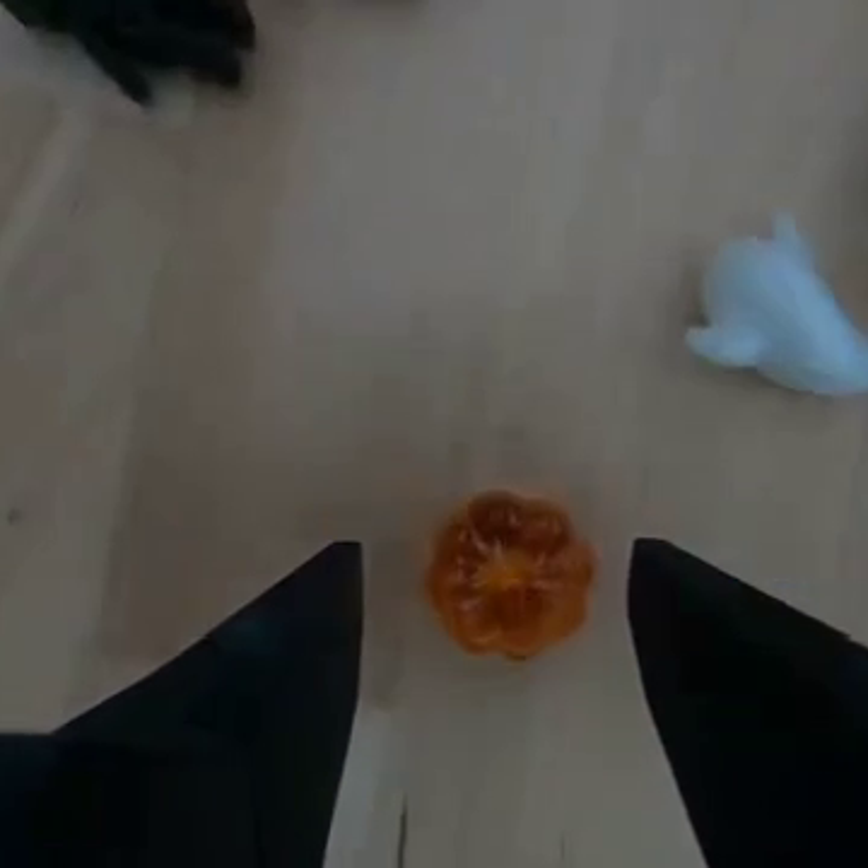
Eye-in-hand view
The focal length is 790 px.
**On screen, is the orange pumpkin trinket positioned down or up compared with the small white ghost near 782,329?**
Down.

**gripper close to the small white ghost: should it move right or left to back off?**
Left.

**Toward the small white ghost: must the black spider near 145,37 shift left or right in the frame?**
Right.

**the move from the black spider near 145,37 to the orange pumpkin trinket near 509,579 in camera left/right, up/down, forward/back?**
4.9 centimetres right / 7.2 centimetres down / 0.6 centimetres forward.

